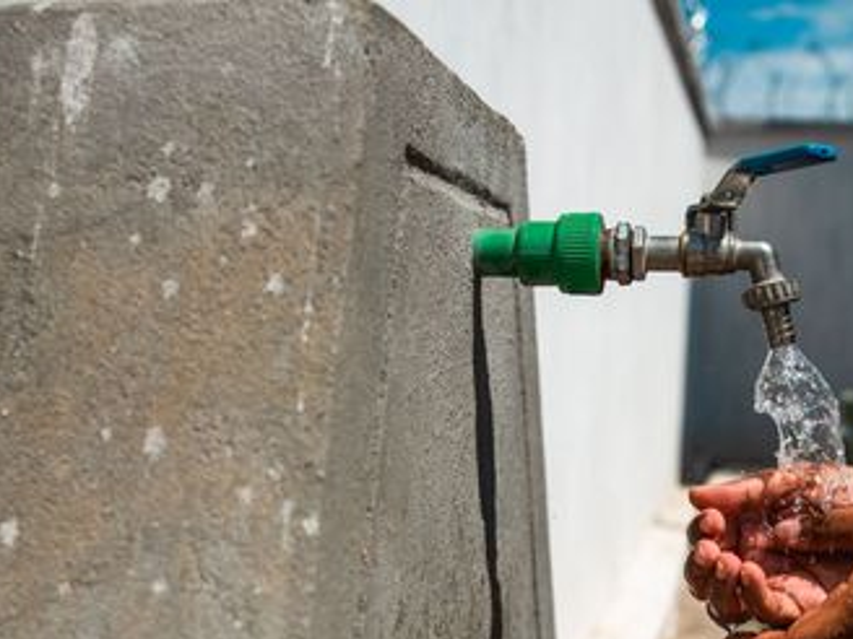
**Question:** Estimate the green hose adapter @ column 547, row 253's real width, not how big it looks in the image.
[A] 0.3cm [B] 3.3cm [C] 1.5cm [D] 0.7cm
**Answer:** B

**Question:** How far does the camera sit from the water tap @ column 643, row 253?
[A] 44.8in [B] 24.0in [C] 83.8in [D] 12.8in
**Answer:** A

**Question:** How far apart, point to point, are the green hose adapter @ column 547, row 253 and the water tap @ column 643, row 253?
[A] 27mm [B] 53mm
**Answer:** B

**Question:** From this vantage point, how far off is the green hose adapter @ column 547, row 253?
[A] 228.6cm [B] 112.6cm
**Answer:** B

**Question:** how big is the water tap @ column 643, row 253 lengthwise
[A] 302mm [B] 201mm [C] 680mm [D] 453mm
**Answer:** B

